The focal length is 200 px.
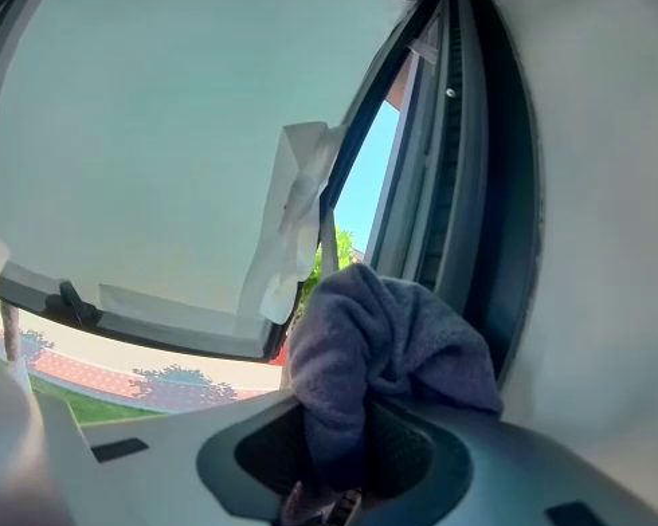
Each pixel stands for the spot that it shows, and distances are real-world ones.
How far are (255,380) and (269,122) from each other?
2.239 m

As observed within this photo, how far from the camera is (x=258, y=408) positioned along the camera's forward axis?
68 mm

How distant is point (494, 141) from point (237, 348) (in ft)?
1.508

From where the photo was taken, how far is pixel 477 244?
10.8 cm

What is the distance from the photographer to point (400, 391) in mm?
85

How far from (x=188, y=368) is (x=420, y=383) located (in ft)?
7.644

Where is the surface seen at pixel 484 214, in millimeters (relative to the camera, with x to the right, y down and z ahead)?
(99, -34, 110)

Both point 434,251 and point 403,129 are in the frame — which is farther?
point 403,129

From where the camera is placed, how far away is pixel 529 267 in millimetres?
97

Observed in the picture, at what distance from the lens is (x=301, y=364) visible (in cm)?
8.6

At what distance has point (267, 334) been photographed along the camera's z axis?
37.7 cm

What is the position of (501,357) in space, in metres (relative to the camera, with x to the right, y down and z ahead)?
(0.113, 0.060, 0.098)

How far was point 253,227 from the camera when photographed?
0.319m

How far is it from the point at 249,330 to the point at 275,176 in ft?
0.934

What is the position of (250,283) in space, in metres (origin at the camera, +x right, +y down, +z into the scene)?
(-0.136, 0.035, 0.340)

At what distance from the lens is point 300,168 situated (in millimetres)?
275

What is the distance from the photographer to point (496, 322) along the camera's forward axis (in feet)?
0.346

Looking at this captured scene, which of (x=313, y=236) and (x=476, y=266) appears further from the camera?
(x=313, y=236)

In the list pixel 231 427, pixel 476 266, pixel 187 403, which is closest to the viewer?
pixel 231 427

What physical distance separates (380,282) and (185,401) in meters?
2.330

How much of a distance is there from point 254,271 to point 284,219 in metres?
0.109

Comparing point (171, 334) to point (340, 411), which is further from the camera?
point (171, 334)

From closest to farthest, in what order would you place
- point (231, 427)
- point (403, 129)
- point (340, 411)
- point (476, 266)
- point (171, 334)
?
point (231, 427), point (340, 411), point (476, 266), point (403, 129), point (171, 334)
